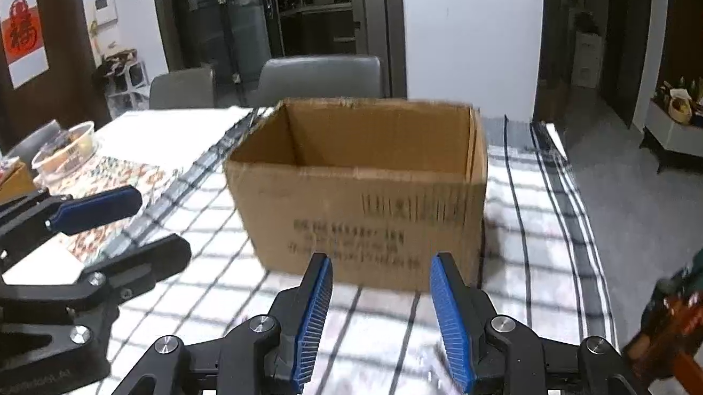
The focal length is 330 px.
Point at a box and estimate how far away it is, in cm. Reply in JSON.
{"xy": [380, 184], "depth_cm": 24.6}
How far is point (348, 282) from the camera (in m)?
0.332
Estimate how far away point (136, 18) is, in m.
1.591
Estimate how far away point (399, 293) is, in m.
0.327
